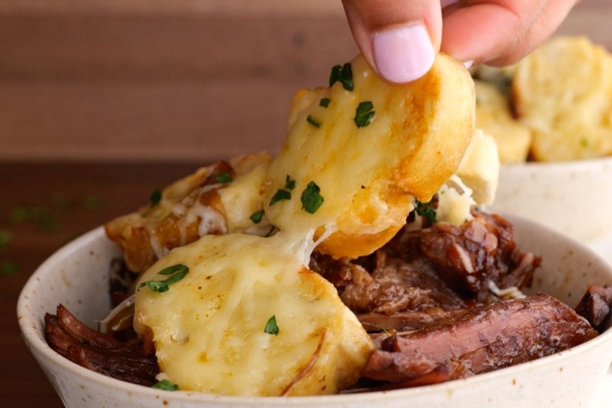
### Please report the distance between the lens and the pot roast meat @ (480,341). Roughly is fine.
The camera is 255 mm from the pot roast meat @ (480,341).

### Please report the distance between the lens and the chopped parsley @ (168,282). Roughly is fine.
The camera is 260 mm from the chopped parsley @ (168,282).

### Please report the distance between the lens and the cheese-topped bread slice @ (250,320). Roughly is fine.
The camera is 249 mm from the cheese-topped bread slice @ (250,320).

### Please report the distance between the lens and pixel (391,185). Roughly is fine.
The camera is 257 mm from pixel (391,185).

